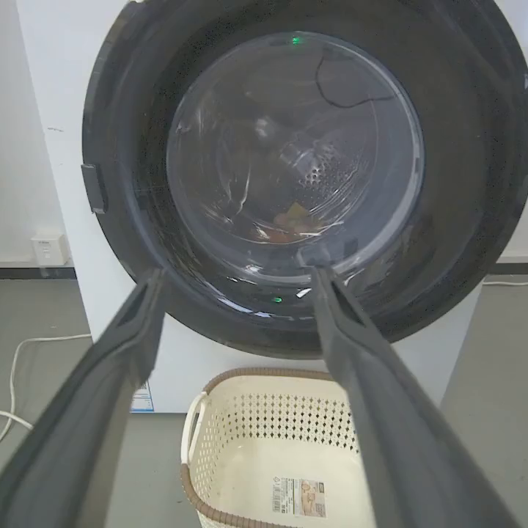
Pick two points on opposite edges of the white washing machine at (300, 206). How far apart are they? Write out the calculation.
True span ≈ 56.3 cm
Edges: (61, 206), (522, 206)
Span in pixels = 522 − 61 = 461 px
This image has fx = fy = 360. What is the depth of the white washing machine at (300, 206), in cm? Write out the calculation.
Depth = focal length × true span / span in pixels = 360 × 56.3 / 461 = 44.0 cm
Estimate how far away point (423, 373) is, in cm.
61.4
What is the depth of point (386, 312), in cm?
47.8
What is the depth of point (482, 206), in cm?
42.7
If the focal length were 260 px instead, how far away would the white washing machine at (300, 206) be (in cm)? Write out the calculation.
Depth = focal length × true span / span in pixels = 260 × 56.3 / 461 = 31.8 cm
